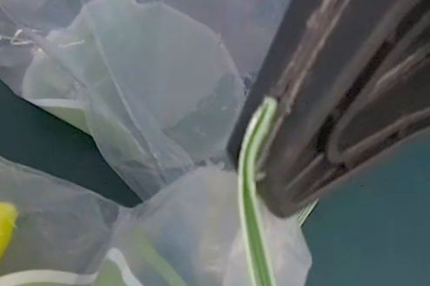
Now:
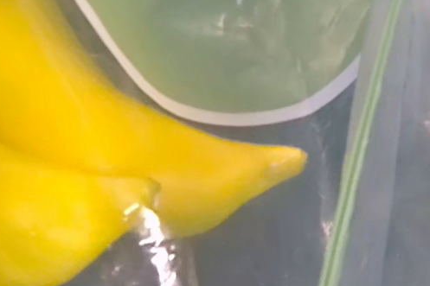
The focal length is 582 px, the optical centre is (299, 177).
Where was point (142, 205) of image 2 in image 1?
out of view
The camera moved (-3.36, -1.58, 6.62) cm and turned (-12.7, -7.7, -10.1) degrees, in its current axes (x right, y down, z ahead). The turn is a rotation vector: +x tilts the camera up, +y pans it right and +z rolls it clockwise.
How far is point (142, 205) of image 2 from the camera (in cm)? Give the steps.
Match in image 1: out of view, so can't triangulate
Estimated depth ≈ 15.4 cm
